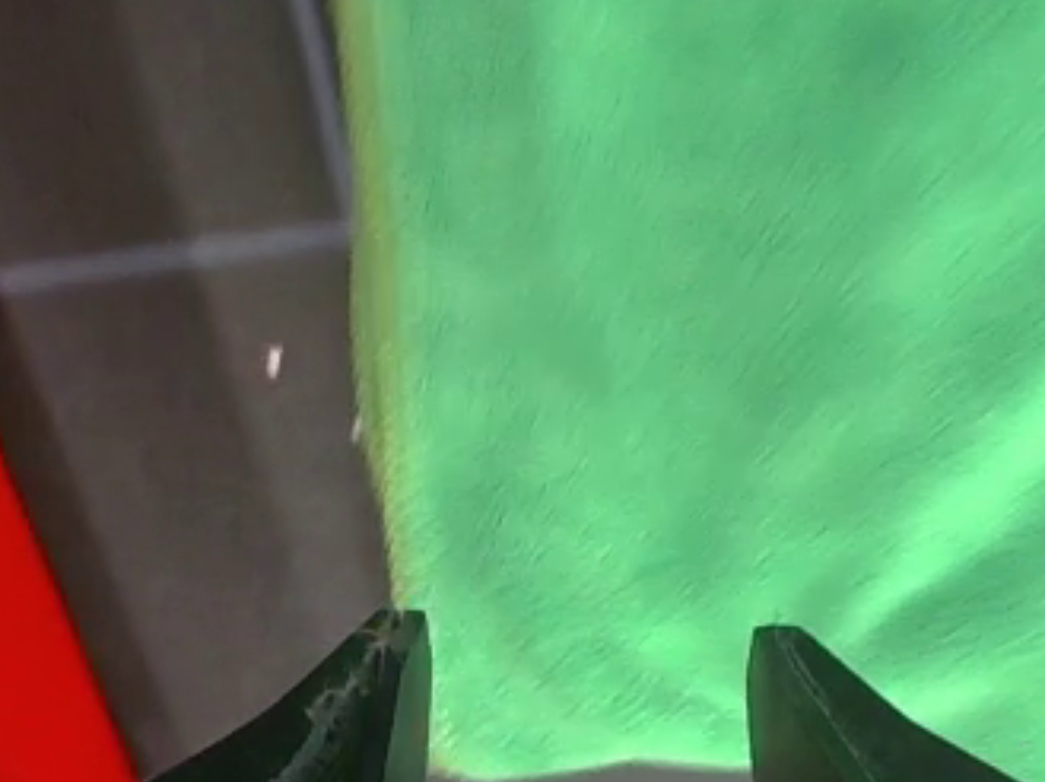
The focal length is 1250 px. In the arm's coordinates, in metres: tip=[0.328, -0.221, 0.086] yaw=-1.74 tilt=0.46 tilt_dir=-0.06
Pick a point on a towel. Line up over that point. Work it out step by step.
Towel: at (964, 303)
Where the gripper would land: (611, 451)
Gap right in the image ≈ 0.054 m
Gap up in the image ≈ 0.027 m
Image right, in the arm's axes = (cos(yaw), sin(yaw)) = (cos(-1.74), sin(-1.74)) = (-0.168, -0.986)
Image up, in the arm's axes = (-sin(yaw), cos(yaw)) = (0.986, -0.168)
Move = gap right × image right + gap up × image up = 0.054 × (-0.168, -0.986) + 0.027 × (0.986, -0.168) = (0.018, -0.058) m
New position = tip + move = (0.328, -0.221) + (0.018, -0.058) = (0.346, -0.279) m
Length of the move = √(0.018² + (-0.058)²) = 0.061 m
Lined up to begin with (within 0.02 m)? 0.061 ≥ 0.02, so no
